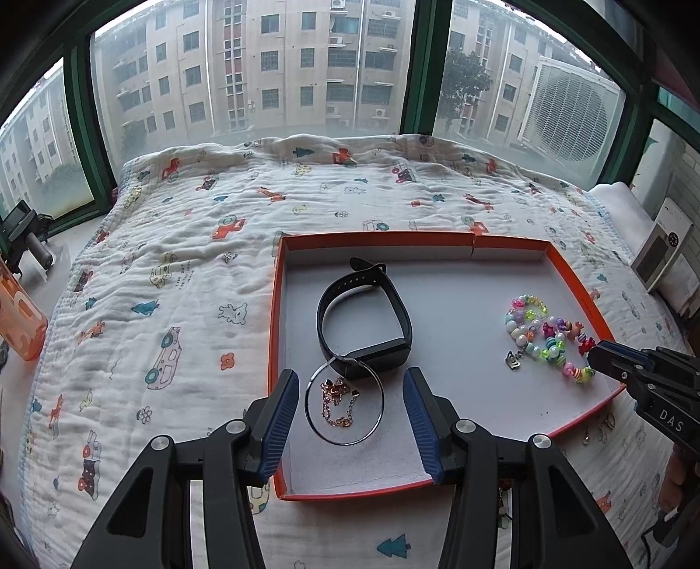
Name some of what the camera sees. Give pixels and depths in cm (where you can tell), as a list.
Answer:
- orange bottle [20, 320]
- thin silver bangle [346, 401]
- white box [665, 254]
- orange-rimmed tray [274, 307]: 17.3 cm
- black wristband [363, 320]: 20.2 cm

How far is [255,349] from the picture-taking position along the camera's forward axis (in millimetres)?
183

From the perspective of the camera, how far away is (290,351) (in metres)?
0.181

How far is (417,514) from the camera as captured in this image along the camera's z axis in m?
0.117

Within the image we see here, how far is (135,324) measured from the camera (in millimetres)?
184

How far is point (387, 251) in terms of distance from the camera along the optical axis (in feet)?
0.778

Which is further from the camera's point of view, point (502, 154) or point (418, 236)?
point (502, 154)

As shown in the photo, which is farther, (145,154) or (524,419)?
(145,154)

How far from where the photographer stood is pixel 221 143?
0.362 metres

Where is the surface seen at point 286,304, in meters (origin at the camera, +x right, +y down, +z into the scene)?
(-0.050, 0.000, 0.206)

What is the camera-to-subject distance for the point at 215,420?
0.483 ft

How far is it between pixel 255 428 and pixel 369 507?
9.6 cm

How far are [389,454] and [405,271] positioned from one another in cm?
15.6

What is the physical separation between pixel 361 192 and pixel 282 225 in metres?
0.117

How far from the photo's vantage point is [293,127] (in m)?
0.368

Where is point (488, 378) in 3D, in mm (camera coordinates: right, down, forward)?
(102, 54, 174)

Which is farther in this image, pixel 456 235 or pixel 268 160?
pixel 268 160

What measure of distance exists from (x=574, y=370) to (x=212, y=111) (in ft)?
1.906
